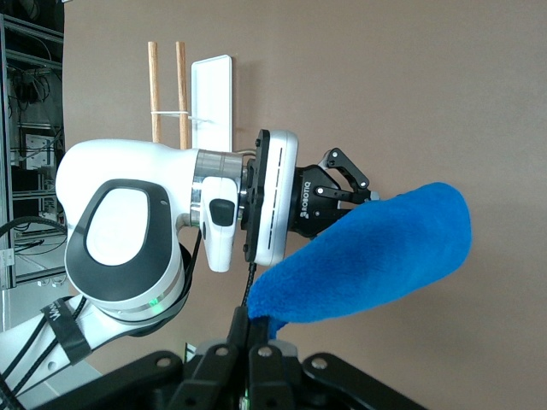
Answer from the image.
Camera-to-point at (242, 137) range? I need it in centimetres.
65.7 centimetres.
Relative to the camera, is the point at (332, 381) nearer than the point at (273, 307)? (Y/N)
Y.
Between the point at (150, 390) and the point at (484, 95), how much farther out is the latter? I need it in centimetres.
32.8 centimetres.
Distance between the point at (484, 95) and the point at (150, 390) please
I need it in centimetres.
49.4 centimetres.
If I'm looking through this camera, how far away is the point at (226, 217)? I need it in centimetres.
31.7 centimetres.
